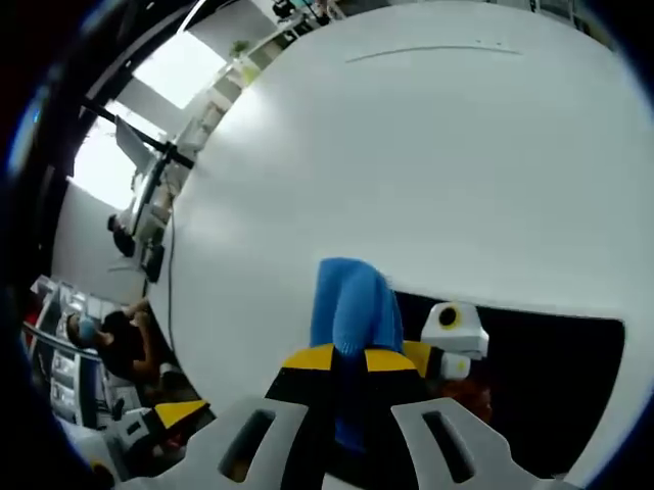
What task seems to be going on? Handling a blue cloth
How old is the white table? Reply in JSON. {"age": null, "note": "can't be told from the photo"}
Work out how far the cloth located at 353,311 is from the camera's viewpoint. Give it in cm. 11.3 cm
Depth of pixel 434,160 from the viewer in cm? 14.9 cm
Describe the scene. A wide fisheye view shows a gripper with yellow and black fingers holding a piece of blue fabric at a large white table. On the left, a person in a dark top and a face mask is near some shelving, with bright windows and other equipment further along the room.
